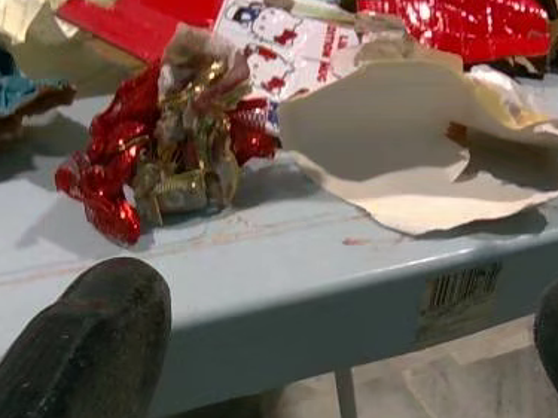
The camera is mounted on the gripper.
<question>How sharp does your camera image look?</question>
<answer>Slightly soft and grainy</answer>
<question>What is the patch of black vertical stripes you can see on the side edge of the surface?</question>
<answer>It is a barcode on a label.</answer>
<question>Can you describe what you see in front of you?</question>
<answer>Crumpled foil, torn paper and other scraps lie on a light grey-blue table, with dark gripper fingertips at the edges of the view.</answer>
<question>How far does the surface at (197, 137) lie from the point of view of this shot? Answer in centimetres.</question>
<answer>20.7 cm.</answer>
